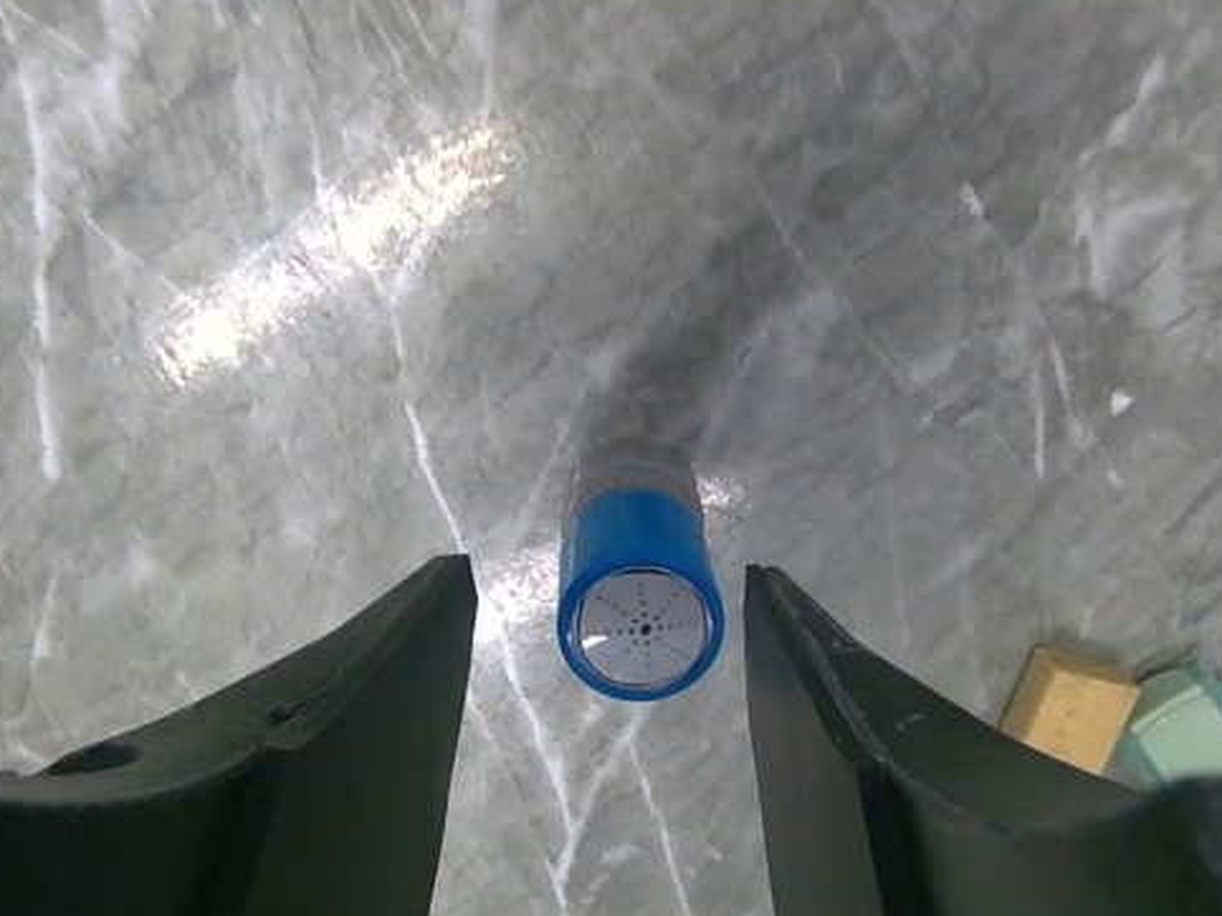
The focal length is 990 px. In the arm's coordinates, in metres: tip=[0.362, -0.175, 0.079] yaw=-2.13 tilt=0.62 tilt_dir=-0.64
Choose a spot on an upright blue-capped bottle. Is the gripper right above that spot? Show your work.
Upright blue-capped bottle: pixel (643, 613)
Spot straight below the gripper: (607, 553)
Offset right in the image ≈ 0.006 m
Offset up in the image ≈ -0.008 m
Image right, in the arm's axes = (cos(yaw), sin(yaw)) = (cos(-2.13), sin(-2.13)) = (-0.531, -0.848)
Image up, in the arm's axes = (-sin(yaw), cos(yaw)) = (0.848, -0.531)
Move = offset right · image right + offset up · image up = 0.006 · (-0.531, -0.848) + (-0.008) · (0.848, -0.531) = (-0.010, -0.001) m
New position = tip + move = (0.362, -0.175) + (-0.010, -0.001) = (0.352, -0.176) m
Distance to move = √((-0.010)² + (-0.001)²) = 0.010 m
Lined up (within 0.02 m)? 0.010 < 0.02, so yes
